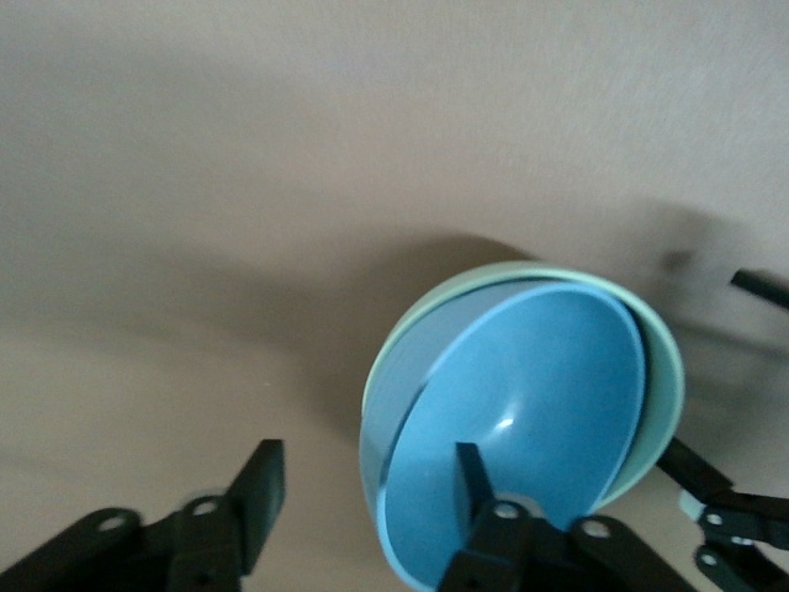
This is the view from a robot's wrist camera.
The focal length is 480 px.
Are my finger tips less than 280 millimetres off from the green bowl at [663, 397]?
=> Yes.
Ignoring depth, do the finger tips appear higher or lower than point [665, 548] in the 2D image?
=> Higher.
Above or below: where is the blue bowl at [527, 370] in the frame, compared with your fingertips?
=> Above.
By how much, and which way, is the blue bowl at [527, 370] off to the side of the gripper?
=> 70 millimetres right.
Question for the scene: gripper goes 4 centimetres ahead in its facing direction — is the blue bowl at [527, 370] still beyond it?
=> Yes.
